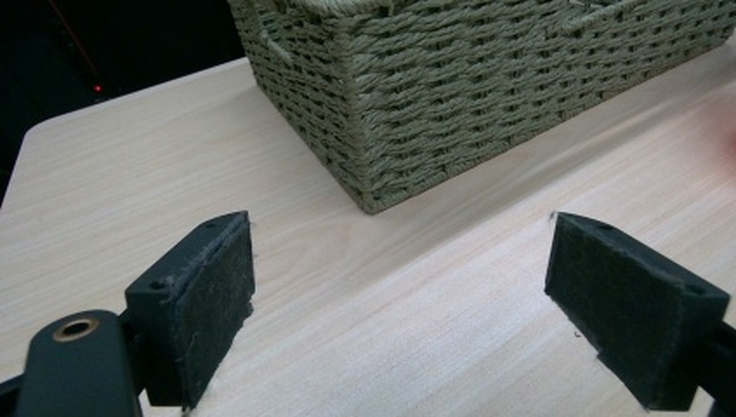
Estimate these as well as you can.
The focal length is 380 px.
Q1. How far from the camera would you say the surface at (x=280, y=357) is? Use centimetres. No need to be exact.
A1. 18 cm

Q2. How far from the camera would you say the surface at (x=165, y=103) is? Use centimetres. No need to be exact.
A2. 40 cm

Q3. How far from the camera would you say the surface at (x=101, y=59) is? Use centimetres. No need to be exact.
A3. 114 cm

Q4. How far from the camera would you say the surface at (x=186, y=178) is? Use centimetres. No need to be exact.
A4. 30 cm

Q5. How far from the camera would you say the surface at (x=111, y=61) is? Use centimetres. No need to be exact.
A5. 114 cm

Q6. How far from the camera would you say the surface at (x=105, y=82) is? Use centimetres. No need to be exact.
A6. 119 cm

